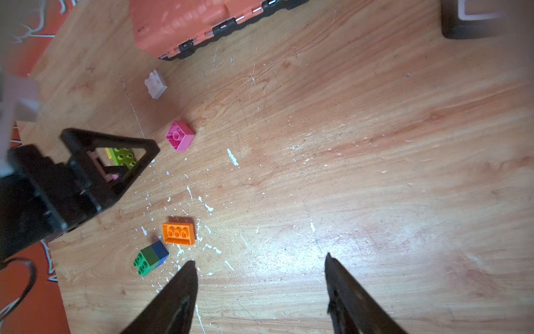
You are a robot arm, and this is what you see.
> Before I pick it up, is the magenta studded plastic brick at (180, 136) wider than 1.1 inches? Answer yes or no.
yes
